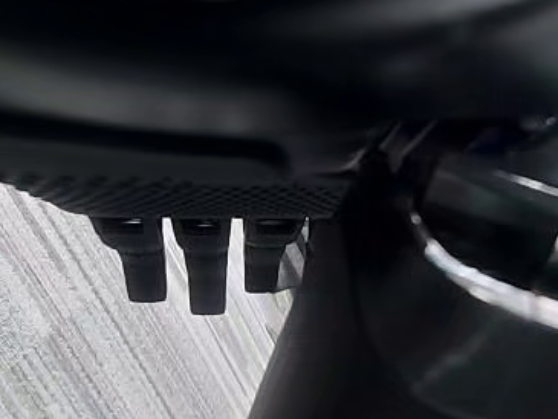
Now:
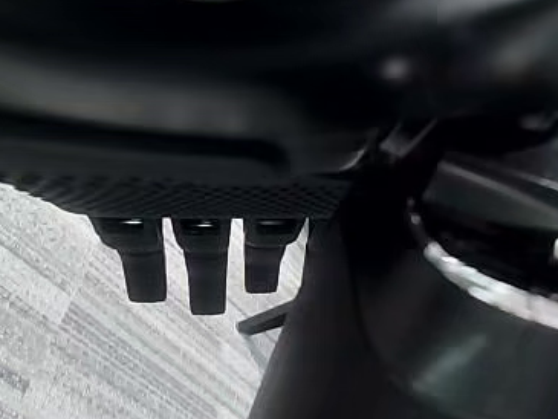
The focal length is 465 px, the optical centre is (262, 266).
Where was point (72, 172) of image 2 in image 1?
on the gripper
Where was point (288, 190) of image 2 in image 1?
on the gripper
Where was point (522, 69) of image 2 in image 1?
on the gripper
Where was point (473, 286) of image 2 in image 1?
on the gripper
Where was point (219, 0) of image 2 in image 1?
on the gripper
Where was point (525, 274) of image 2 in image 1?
on the gripper
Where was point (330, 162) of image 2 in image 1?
on the gripper
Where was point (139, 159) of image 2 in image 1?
on the gripper
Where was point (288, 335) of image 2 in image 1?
on the gripper
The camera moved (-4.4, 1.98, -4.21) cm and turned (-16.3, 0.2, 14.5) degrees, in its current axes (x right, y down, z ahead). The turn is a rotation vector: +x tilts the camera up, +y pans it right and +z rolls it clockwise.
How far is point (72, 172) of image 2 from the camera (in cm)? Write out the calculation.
In image 1: it moves with the camera, so can't triangulate
Depth ≈ 6.5 cm
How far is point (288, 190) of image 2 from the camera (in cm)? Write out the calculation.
In image 1: it moves with the camera, so can't triangulate
Depth ≈ 7.6 cm
